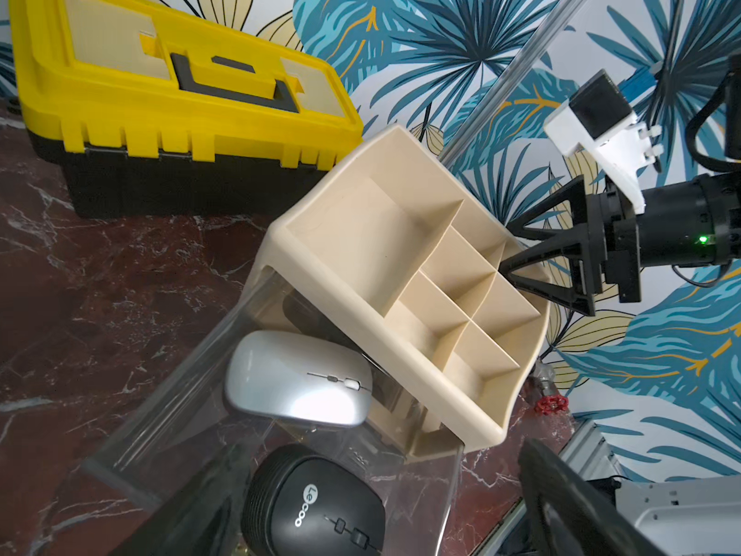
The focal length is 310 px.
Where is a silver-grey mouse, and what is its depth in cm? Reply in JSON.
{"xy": [292, 375], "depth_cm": 22.1}
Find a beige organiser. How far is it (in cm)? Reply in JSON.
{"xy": [388, 246], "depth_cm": 27.7}
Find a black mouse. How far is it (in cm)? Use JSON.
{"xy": [314, 512], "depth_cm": 18.7}
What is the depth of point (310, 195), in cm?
21.4
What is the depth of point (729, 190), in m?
0.213
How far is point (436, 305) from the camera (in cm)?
23.9
